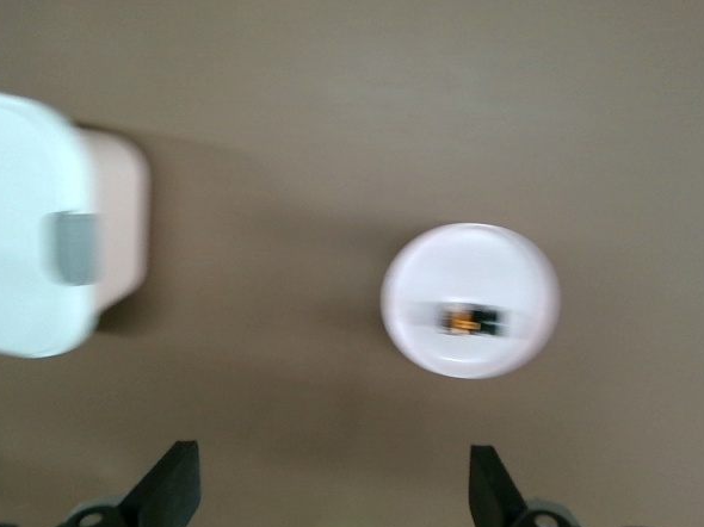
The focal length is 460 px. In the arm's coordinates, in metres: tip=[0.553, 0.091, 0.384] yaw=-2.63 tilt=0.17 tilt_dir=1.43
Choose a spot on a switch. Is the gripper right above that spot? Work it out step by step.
Switch: at (467, 318)
Going straight down, the gripper lands at: (390, 257)
Gap right in the image ≈ 0.086 m
Gap up in the image ≈ -0.063 m
Image right, in the arm's axes = (cos(yaw), sin(yaw)) = (cos(-2.63), sin(-2.63)) = (-0.872, -0.490)
Image up, in the arm's axes = (-sin(yaw), cos(yaw)) = (0.490, -0.872)
Move = gap right × image right + gap up × image up = 0.086 × (-0.872, -0.490) + (-0.063) × (0.490, -0.872) = (-0.106, 0.013) m
Goal = tip + move = (0.553, 0.091) + (-0.106, 0.013) = (0.447, 0.104) m
Length of the move = √((-0.106)² + 0.013²) = 0.107 m
Lined up (within 0.02 m)? 0.107 ≥ 0.02, so no
